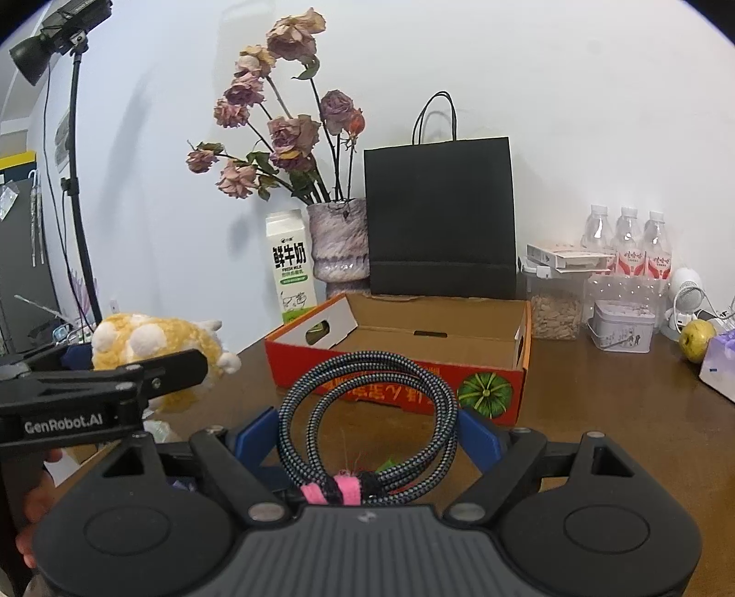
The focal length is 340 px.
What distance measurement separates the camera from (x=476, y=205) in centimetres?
48.5

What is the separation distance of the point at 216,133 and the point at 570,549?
1014 millimetres

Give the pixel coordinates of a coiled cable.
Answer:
(368, 413)

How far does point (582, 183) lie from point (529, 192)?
10.6cm

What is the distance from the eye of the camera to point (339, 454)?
1.092 ft

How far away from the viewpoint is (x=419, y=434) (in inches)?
13.73

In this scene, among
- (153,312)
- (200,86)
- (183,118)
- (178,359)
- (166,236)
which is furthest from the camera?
(153,312)

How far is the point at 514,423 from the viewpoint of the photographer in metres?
0.333

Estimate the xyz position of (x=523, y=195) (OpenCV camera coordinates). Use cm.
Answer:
(28.2, -24.9, 54.6)

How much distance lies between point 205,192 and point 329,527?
1001mm

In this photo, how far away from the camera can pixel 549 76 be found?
426 millimetres

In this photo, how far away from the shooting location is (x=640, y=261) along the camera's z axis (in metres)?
0.450

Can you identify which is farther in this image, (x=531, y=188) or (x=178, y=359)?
(x=531, y=188)

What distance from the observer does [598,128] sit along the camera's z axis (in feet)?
1.416

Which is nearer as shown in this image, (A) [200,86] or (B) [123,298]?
(A) [200,86]

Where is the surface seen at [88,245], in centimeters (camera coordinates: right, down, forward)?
(-140.0, -42.5, 123.3)

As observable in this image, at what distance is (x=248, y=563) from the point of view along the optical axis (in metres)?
0.041

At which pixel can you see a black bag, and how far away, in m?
(441, 221), 0.522 m

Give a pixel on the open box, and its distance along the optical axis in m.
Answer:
[399,341], 0.577 m

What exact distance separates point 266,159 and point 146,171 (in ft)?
2.226
